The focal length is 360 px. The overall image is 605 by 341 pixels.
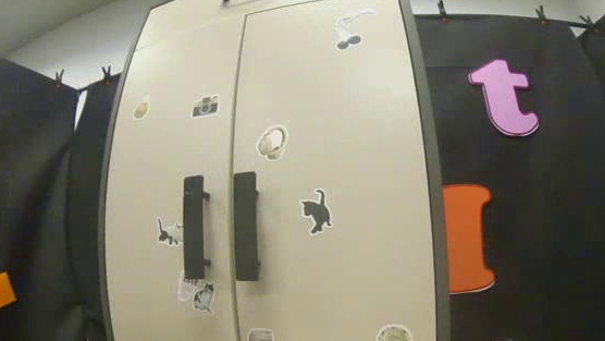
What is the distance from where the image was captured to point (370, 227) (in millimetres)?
366

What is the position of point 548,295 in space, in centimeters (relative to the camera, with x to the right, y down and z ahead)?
(67.0, 36.6, 71.3)

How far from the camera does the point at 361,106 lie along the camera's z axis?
0.42m

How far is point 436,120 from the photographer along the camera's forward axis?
2.965ft

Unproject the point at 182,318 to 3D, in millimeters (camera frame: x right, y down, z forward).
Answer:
(-164, 211, 397)

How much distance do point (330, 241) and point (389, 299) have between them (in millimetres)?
97

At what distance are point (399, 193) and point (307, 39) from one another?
0.28m

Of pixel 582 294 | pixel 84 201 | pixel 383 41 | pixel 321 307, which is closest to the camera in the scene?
pixel 321 307

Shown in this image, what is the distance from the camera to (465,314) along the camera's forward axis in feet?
2.53

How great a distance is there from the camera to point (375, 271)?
0.35m

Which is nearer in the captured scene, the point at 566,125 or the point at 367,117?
the point at 367,117

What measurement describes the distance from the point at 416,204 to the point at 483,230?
1.890ft

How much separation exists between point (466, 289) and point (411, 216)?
59.3 centimetres

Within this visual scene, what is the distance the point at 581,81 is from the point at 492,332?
929mm

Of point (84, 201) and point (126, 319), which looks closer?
point (126, 319)

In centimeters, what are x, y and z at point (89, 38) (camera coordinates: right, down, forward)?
(-113.8, -83.8, 148.5)

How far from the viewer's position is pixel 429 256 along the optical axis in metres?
0.34

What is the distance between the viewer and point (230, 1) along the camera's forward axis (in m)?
0.56

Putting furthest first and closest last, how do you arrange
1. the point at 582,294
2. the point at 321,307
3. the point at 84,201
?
the point at 84,201 → the point at 582,294 → the point at 321,307

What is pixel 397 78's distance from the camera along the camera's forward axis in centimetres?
41.9

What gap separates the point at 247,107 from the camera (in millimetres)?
458

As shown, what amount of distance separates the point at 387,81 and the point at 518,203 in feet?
2.08
